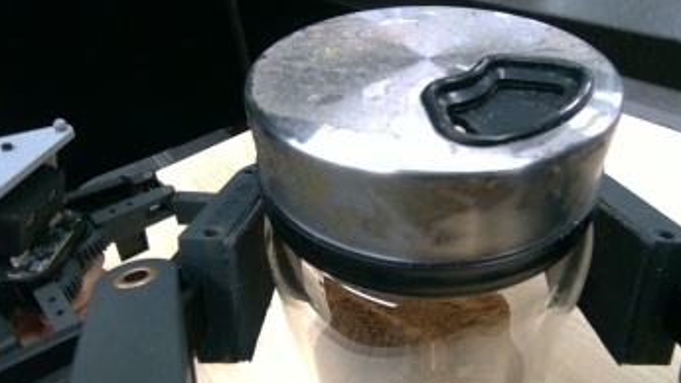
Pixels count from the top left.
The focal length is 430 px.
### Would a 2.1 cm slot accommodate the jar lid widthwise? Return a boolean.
false

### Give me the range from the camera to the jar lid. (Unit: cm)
The jar lid sits about 5.9 cm away.

